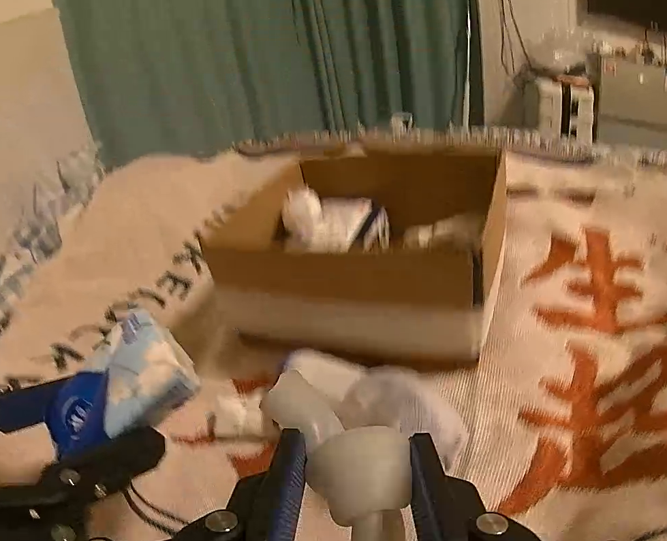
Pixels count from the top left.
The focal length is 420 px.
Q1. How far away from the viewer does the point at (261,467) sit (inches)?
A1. Depth: 10.4 inches.

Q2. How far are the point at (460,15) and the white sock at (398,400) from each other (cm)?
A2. They're about 224.2 centimeters apart.

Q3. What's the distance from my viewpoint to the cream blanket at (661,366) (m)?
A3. The cream blanket at (661,366) sits about 0.212 meters away.

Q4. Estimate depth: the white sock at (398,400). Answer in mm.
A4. Around 221 millimeters.

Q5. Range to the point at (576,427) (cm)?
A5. Maybe 23.3 centimeters.

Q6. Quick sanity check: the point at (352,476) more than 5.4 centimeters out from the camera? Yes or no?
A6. yes

